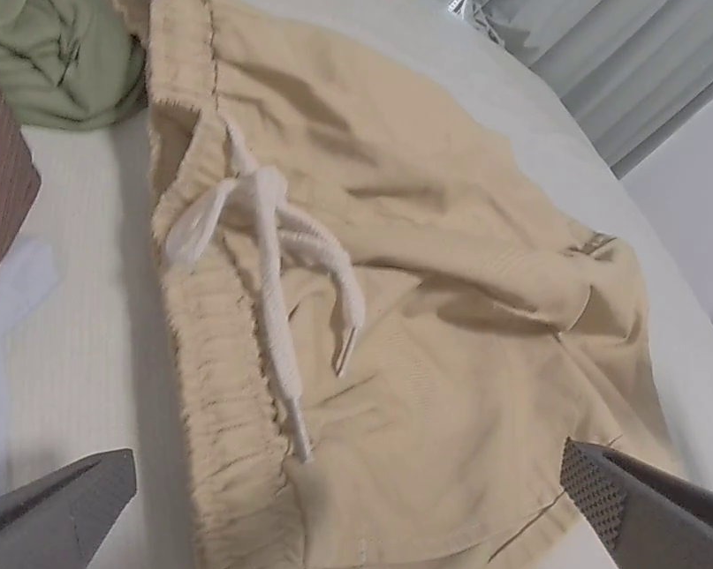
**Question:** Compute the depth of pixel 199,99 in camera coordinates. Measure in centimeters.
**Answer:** Approximately 17.3cm.

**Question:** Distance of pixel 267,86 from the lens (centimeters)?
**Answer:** Approximately 19.4cm.

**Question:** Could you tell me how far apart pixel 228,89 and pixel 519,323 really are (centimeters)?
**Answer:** Approximately 20.7cm.

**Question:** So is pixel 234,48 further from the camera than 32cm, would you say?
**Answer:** No.

